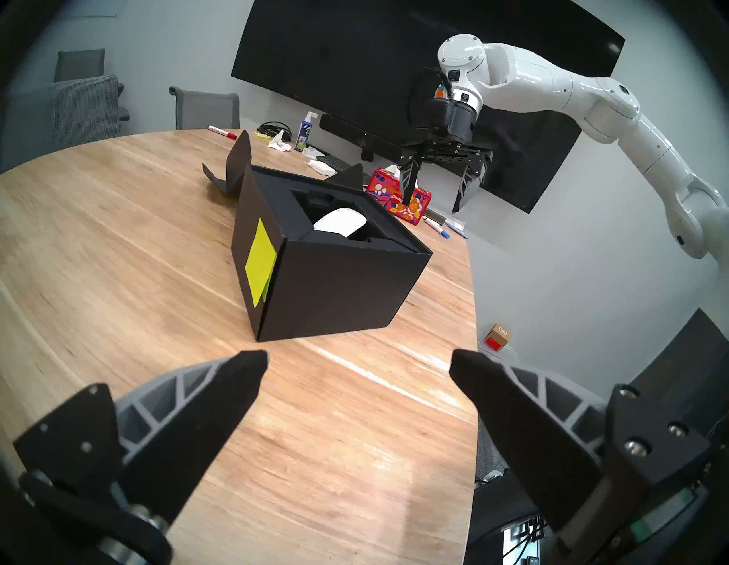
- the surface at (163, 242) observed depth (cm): 41.3
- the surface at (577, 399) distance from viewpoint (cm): 6.5
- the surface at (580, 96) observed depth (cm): 38.1
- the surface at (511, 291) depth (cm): 153.0
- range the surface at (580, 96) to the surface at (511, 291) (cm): 130.1
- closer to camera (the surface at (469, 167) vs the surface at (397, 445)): surface at (397, 445)
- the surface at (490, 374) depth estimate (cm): 8.5
